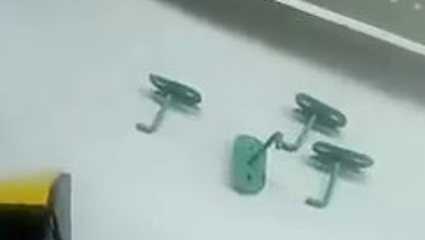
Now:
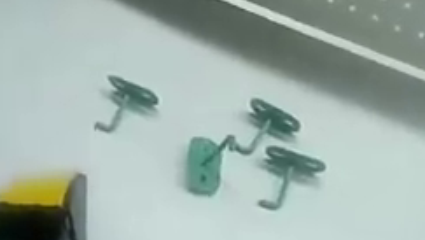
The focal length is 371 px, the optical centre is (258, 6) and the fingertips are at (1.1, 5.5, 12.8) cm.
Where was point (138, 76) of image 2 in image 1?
[180, 74]
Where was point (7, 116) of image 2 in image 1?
[45, 118]
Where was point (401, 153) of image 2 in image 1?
out of view
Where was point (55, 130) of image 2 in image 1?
[93, 131]
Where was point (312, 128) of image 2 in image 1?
[358, 123]
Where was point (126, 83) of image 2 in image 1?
[168, 81]
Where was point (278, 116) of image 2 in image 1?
[324, 111]
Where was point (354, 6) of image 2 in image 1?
out of view
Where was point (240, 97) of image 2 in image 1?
[286, 92]
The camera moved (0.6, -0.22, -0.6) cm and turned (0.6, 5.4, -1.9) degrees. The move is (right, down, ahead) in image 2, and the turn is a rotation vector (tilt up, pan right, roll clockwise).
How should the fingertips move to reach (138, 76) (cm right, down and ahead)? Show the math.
In image 1: (180, 74)
Lens distortion: small
With the camera's turn undone = (180, 74) rotated by (-0.6, -5.4, 1.9) degrees = (140, 77)
Parallax in x = 140 − 138 = 2 px, too small to triangulate
Depth by eye ≈ 30.6 cm
Right of the camera ≈ -10.4 cm
Down from the camera ≈ 6.1 cm
Offset = (right, down, depth) − fingertips = (-10.4, 6.1, 30.6) − (1.1, 5.5, 12.8) = (-11.5, 0.6, 17.8) cm
Between the fingers? no
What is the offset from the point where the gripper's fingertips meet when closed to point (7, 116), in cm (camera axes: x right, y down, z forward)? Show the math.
In image 1: (45, 118)
Lens distortion: too large to triangulate
Depth by eye ≈ 23.0 cm
Right of the camera ≈ -19.5 cm
Down from the camera ≈ 8.6 cm
Offset = (right, down, depth) − fingertips = (-19.5, 8.6, 23.0) − (1.1, 5.5, 12.8) = (-20.6, 3.1, 10.2) cm
Between the fingers? no
